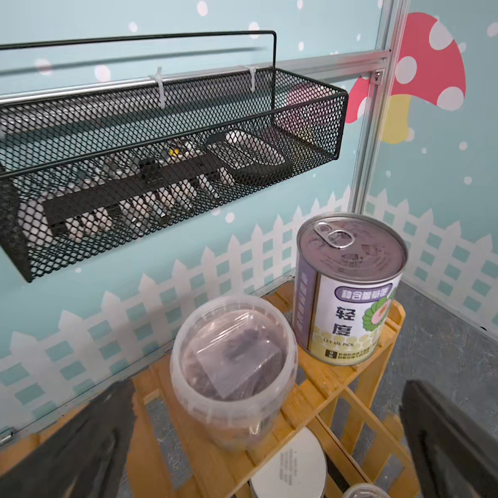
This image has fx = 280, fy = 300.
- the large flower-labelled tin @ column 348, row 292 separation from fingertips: 0.093m
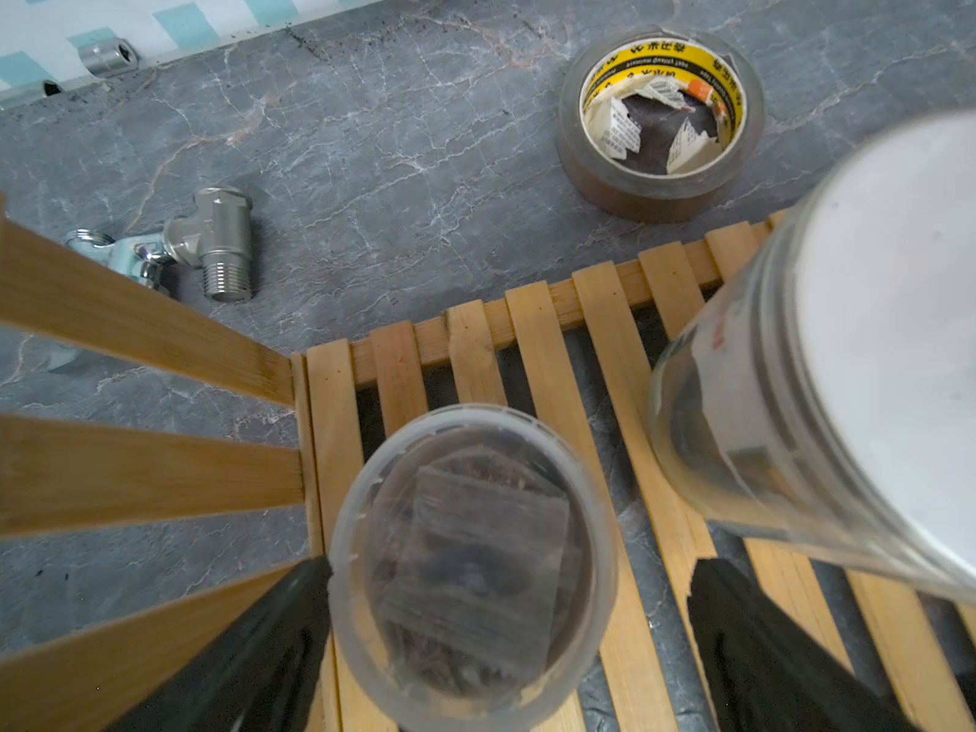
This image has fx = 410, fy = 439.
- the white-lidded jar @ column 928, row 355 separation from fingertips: 0.090m
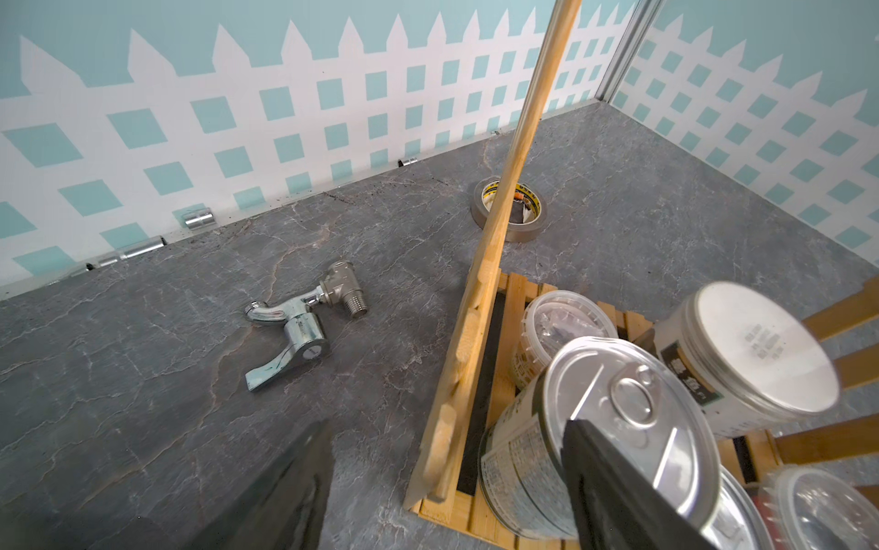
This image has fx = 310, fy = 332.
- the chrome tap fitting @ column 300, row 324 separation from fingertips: 0.195m
